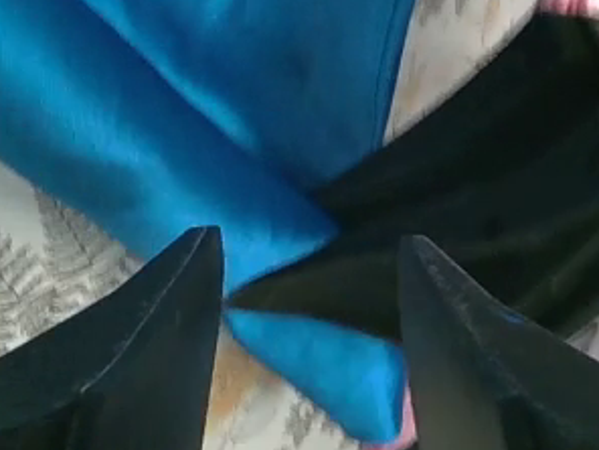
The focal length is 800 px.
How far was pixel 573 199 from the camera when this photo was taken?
195 mm

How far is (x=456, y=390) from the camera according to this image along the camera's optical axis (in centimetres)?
8.7

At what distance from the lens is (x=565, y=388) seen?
7.7 cm

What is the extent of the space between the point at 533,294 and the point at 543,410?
0.159 metres

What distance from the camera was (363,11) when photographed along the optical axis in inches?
9.61

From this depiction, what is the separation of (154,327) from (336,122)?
6.95 inches

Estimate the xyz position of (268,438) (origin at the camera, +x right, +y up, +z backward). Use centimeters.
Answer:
(-1.3, -8.9, -34.5)

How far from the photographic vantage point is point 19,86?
14.4cm

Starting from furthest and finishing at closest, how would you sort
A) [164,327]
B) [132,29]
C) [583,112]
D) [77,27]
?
1. [583,112]
2. [132,29]
3. [77,27]
4. [164,327]

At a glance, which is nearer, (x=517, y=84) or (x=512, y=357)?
(x=512, y=357)

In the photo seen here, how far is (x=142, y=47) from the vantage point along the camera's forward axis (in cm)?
18.8

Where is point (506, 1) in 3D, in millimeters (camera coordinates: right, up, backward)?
(91, 98, -340)

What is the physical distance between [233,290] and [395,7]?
0.104 m

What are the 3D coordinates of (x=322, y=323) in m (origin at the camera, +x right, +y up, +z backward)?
(0.007, -0.030, -0.252)

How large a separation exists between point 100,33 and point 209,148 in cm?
4.1

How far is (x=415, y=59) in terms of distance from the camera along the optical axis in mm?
298

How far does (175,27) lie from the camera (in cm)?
19.4

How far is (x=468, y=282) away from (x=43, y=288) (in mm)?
124

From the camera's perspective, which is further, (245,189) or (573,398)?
(245,189)

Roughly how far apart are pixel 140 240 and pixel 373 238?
68 mm

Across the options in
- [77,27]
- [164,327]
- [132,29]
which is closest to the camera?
[164,327]

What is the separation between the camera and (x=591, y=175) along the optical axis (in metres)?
0.192

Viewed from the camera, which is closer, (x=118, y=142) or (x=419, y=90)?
(x=118, y=142)
